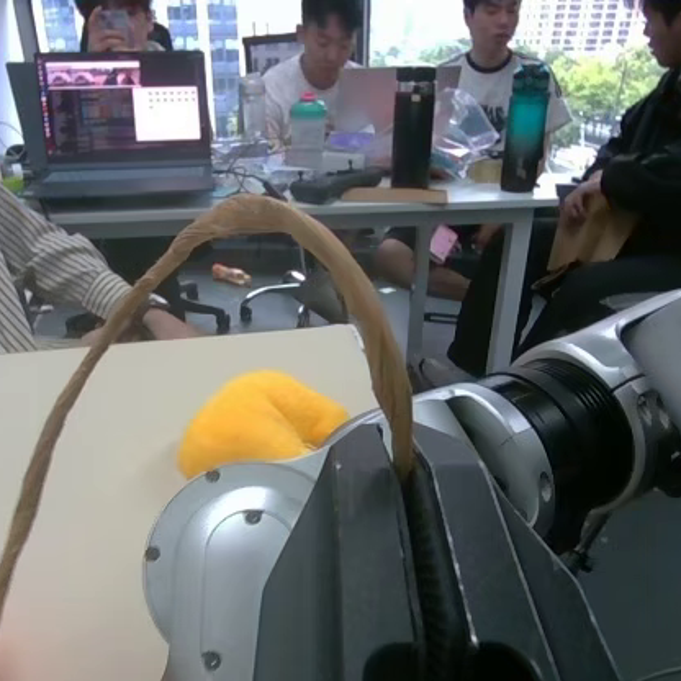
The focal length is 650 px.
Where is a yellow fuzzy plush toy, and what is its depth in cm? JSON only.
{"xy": [264, 416], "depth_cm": 40.7}
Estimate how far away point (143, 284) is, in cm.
14.3
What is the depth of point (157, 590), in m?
0.17
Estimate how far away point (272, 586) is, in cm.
6.7
